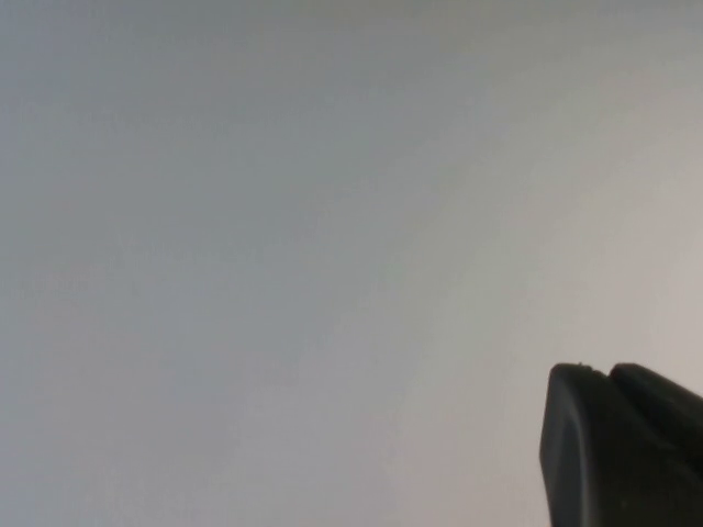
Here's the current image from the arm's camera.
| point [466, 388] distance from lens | 41.3 centimetres. |
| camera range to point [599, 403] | 9.7 centimetres. |
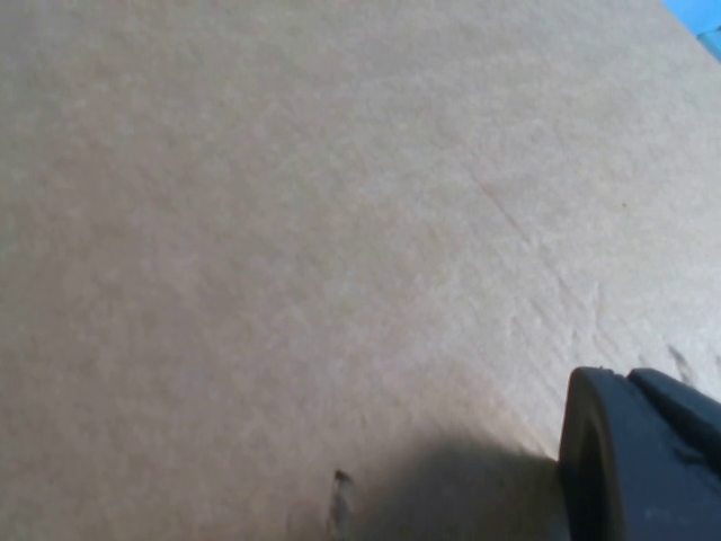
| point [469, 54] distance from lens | 19.4 centimetres. |
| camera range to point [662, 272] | 17.7 centimetres. |
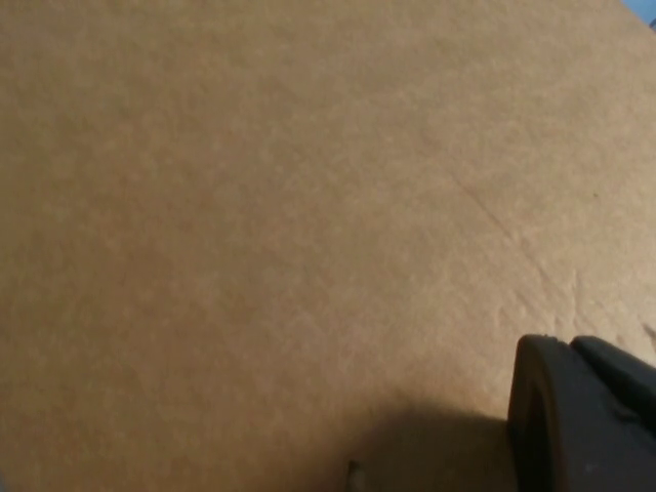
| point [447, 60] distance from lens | 19.2 centimetres. |
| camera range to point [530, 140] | 18.4 centimetres. |
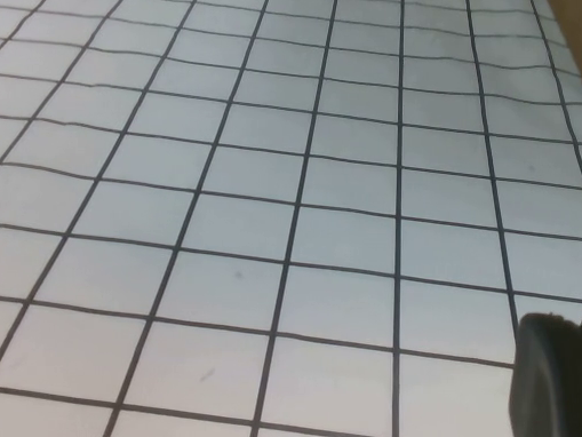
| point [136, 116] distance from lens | 37.1 centimetres. |
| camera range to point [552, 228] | 31.8 centimetres. |
